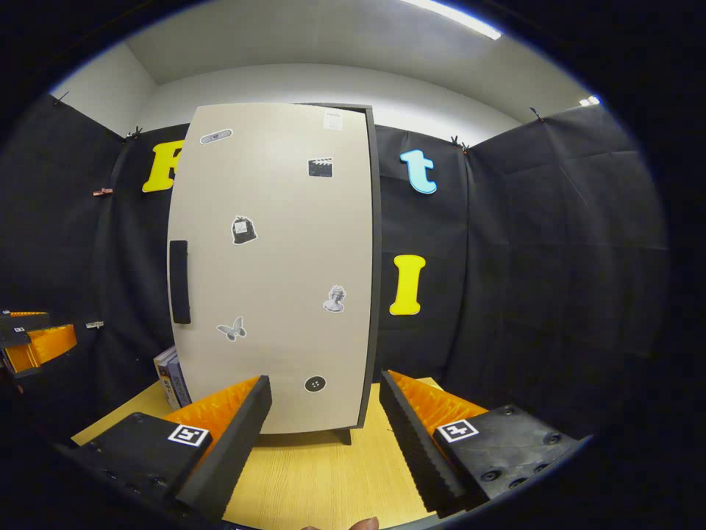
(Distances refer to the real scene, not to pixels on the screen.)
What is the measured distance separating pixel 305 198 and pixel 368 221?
106mm

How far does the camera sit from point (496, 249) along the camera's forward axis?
2.795 ft

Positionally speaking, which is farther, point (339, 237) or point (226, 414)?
point (339, 237)

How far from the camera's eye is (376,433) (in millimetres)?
499

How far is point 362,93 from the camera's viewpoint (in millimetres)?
937

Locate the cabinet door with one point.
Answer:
(273,264)

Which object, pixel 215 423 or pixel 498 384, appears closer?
pixel 215 423

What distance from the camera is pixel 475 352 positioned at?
881 mm

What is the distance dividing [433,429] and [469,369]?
106.2 cm

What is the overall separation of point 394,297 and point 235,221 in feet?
2.550

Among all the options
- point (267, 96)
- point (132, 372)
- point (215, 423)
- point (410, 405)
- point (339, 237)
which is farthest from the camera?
point (267, 96)

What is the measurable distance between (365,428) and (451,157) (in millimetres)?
1318

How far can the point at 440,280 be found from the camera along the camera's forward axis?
3.230 ft

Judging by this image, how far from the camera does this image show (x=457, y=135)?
1.037 metres

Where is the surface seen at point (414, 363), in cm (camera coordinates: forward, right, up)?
(98.3, 30.0, -50.9)

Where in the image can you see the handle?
(179,282)

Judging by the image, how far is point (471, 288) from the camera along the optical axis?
3.157 feet

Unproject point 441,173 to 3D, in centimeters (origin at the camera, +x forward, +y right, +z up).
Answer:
(97.9, 43.0, 48.3)

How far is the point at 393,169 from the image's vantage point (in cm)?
91.5
